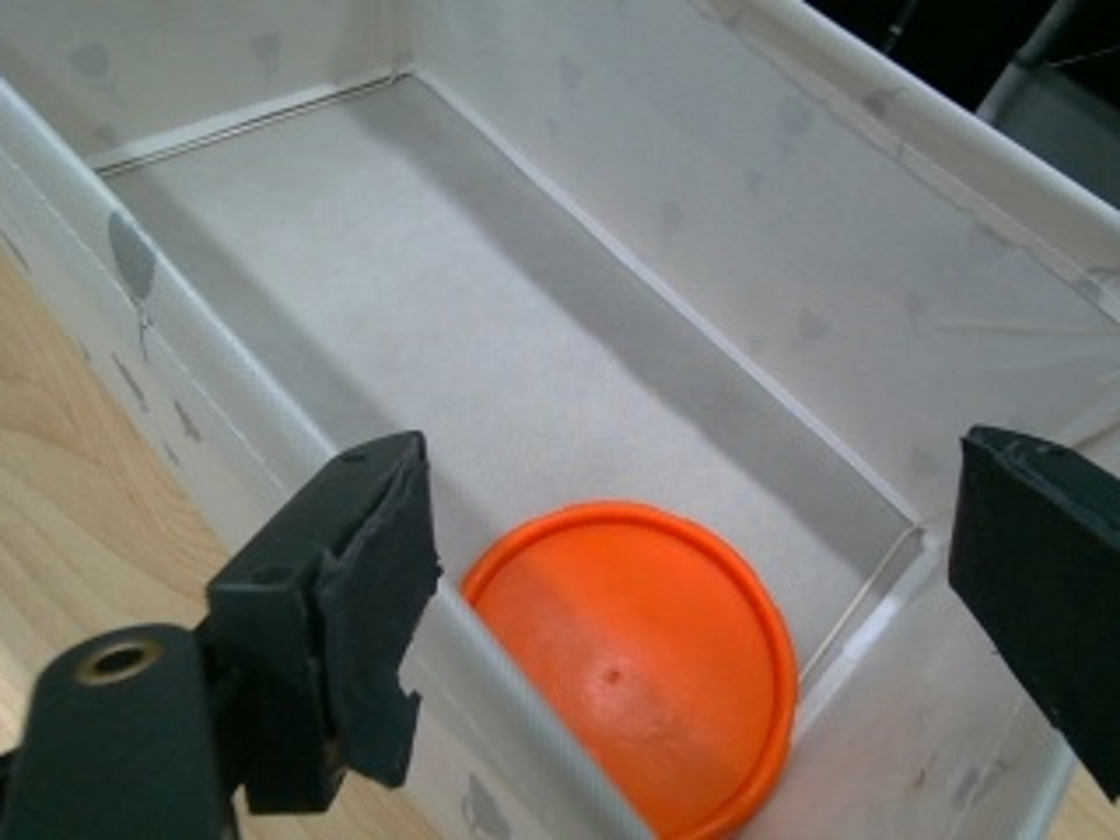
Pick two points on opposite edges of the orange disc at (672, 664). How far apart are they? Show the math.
Physical size ≈ 14.6 cm
Edges: (551, 515), (772, 786)
Apparent size = √((772 − 551)² + (786 − 515)²) = 350 px
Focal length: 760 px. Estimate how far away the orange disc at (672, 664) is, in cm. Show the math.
Distance = focal length × physical size / apparent size = 760 × 14.6 / 350 = 31.7 cm
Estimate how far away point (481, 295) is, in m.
0.426
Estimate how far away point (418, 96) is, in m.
0.501
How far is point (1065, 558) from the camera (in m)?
0.077
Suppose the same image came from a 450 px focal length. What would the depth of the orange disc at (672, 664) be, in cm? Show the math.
Distance = focal length × physical size / apparent size = 450 × 14.6 / 350 = 18.8 cm
